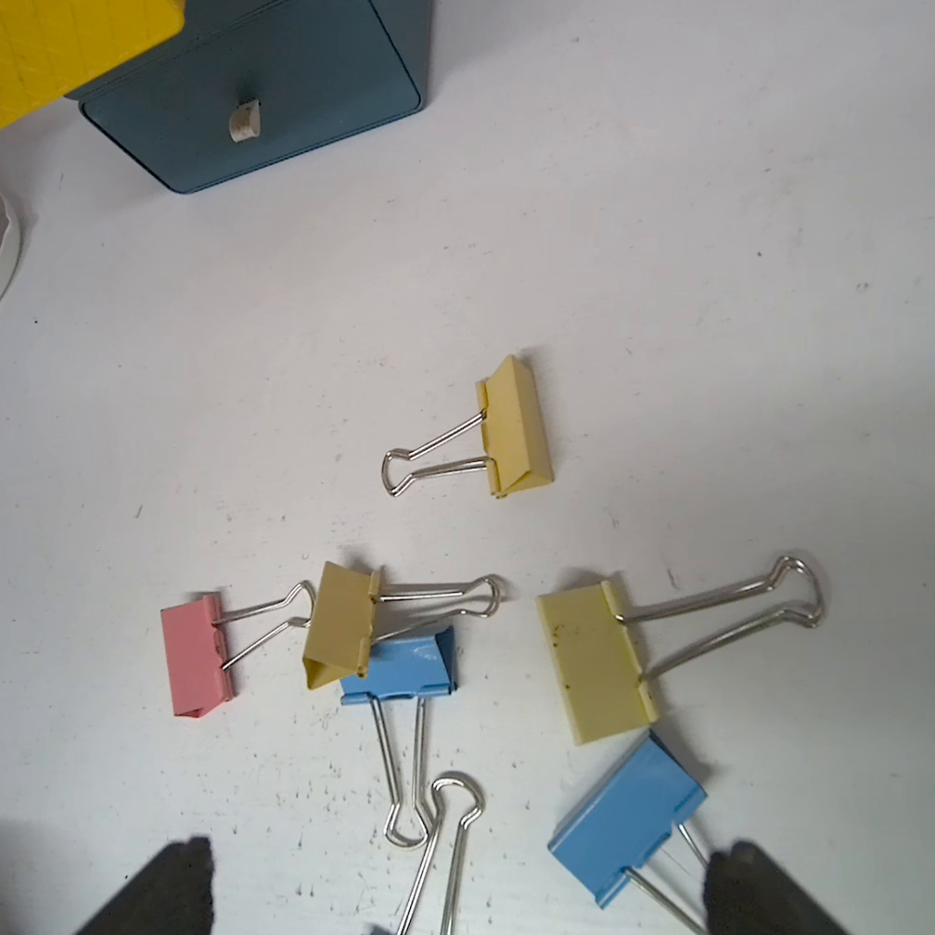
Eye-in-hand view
The blue clip at x=608, y=837 — how long is it? [centimetres] Round it. Digits only.

5

Which one is closer to the lens, the yellow clip at x=336, y=647 or the blue clip at x=608, y=837, in this image?

blue clip

In the actual world, the blue clip at x=608, y=837 is how far from the yellow clip at x=336, y=647? [centimetres] Round it. Digits only.

12

